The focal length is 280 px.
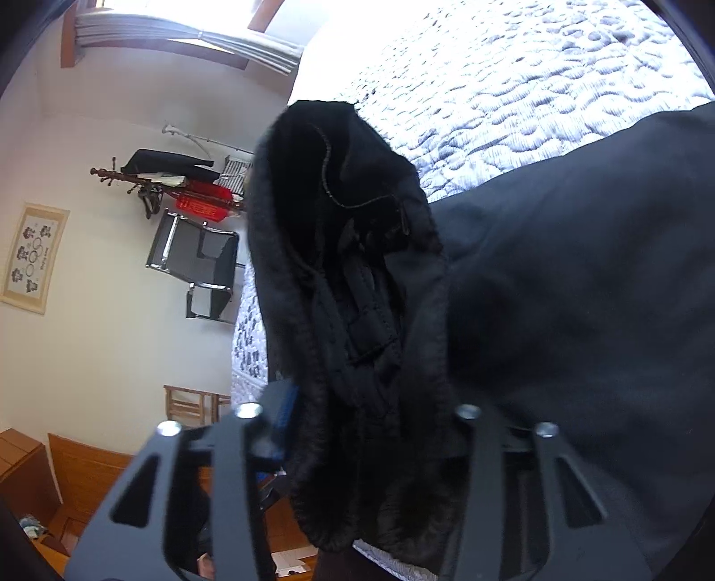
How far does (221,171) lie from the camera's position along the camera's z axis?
2.023 m

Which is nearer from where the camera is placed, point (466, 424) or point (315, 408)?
point (466, 424)

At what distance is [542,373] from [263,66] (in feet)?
7.899

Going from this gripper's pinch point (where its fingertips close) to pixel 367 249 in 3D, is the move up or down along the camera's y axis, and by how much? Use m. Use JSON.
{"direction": "up", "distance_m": 0.056}

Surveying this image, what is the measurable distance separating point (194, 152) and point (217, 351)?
1773 mm

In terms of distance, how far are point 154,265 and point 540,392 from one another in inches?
65.33

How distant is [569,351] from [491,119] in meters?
0.199

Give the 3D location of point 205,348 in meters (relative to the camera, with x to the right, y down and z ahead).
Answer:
(-1.227, 0.432, 1.899)

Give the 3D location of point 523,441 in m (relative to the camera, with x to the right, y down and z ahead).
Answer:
(0.048, 0.043, 0.061)

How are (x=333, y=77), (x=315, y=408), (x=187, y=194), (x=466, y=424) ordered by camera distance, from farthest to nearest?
(x=187, y=194) → (x=333, y=77) → (x=315, y=408) → (x=466, y=424)

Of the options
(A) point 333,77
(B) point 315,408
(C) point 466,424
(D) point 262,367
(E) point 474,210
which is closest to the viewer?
(C) point 466,424

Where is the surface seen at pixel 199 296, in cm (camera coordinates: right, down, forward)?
(-113.0, 1.5, 169.1)

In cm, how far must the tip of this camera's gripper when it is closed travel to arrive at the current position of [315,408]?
4.3

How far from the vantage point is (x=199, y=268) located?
1.662m

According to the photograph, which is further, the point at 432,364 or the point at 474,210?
the point at 474,210

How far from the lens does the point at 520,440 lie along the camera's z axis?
62mm

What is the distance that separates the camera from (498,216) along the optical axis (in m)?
0.101

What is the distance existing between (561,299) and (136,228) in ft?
8.075

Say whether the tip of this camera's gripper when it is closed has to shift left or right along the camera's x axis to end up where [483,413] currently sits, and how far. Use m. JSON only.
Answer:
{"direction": "right", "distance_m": 0.036}

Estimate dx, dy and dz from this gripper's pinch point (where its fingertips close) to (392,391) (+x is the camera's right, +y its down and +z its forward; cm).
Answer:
(1.2, 0.4, -2.1)

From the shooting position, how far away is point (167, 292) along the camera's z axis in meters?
1.759

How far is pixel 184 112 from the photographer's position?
164.6 cm

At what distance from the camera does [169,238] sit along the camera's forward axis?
51.68 inches

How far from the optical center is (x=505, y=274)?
9.7 centimetres

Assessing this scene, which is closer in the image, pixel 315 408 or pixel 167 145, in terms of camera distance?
pixel 315 408

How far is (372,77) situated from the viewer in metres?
0.391

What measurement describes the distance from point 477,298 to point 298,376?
7.6cm
